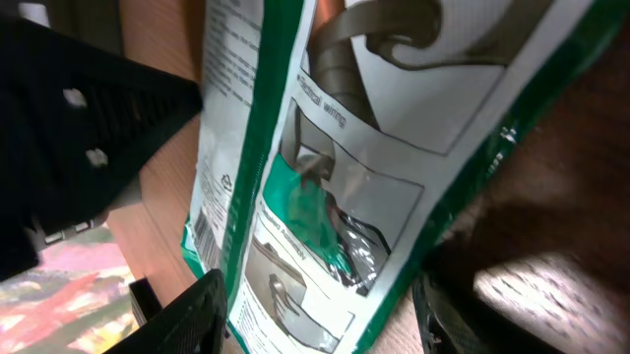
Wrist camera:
For this image, determine the depth of the spot at (521, 250). A rough figure will do. Maybe 73 millimeters.
How far is the spot at (270, 48) from where the picture was taken? A rough figure will do. I'd estimate 101 millimeters.
Taking depth into account, what's the distance between the spot at (29, 74) and the spot at (495, 294)? A rough figure will do. Estimated: 139 millimeters.
